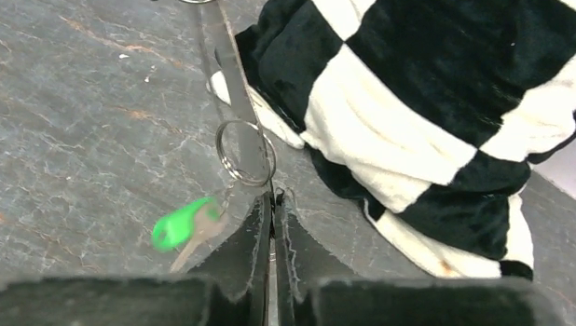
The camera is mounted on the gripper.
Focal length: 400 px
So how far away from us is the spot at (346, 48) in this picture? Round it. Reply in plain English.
The camera sees the spot at (346, 48) at a depth of 15 in.
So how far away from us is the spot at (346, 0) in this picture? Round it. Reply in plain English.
The camera sees the spot at (346, 0) at a depth of 16 in.
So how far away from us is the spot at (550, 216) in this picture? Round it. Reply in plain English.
The camera sees the spot at (550, 216) at a depth of 22 in.
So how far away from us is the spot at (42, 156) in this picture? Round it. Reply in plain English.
The camera sees the spot at (42, 156) at a depth of 15 in.
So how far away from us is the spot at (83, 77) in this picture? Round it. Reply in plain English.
The camera sees the spot at (83, 77) at a depth of 18 in.
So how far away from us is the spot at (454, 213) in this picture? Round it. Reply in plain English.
The camera sees the spot at (454, 213) at a depth of 16 in.
